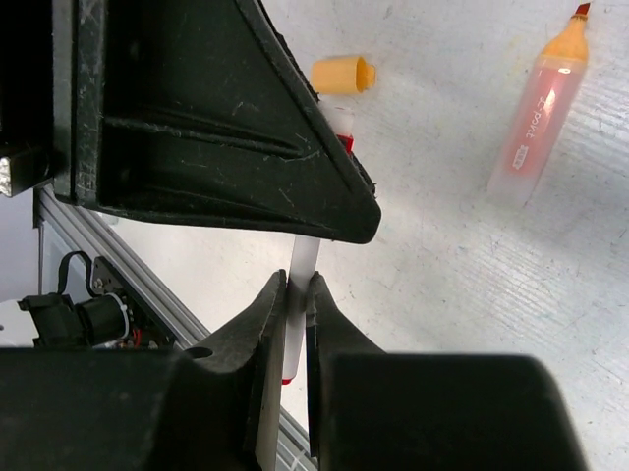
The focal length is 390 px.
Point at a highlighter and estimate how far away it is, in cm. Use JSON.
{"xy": [541, 108], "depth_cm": 19.8}
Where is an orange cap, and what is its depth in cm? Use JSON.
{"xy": [342, 75], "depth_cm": 25.9}
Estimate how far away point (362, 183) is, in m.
0.110
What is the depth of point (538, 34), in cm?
20.5
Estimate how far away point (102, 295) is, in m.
0.522
